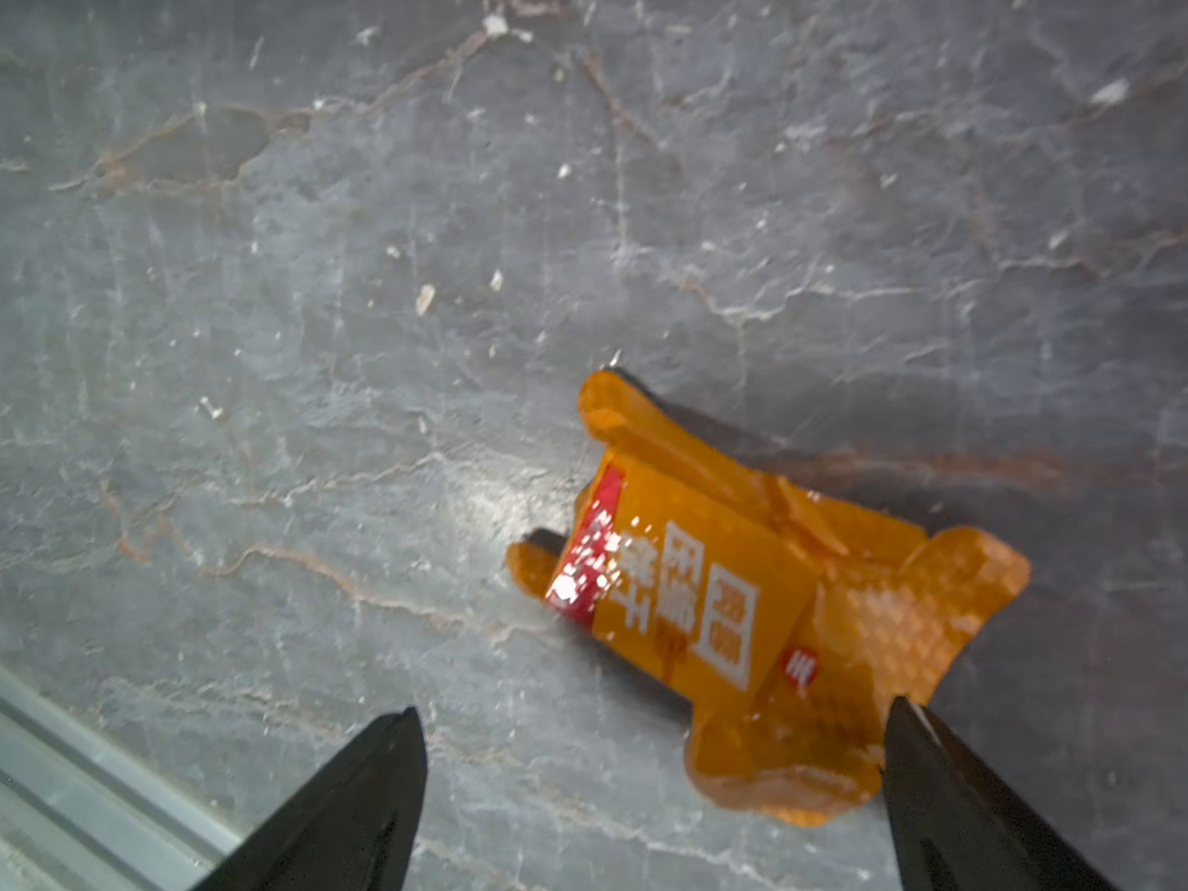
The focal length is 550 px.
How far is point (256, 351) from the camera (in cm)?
14.4
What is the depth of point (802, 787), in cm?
10.0
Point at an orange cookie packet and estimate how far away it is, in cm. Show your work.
Location: (796, 608)
Edge pixels: (566, 545), (927, 701)
Span in pixels = sqrt((927 - 566)^2 + (701 - 545)^2) = 393 px
Physical span: about 6.9 cm
Distance from the camera = focal length * physical span / span in pixels = 550 * 6.9 / 393 = 9.7 cm
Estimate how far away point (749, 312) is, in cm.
10.5
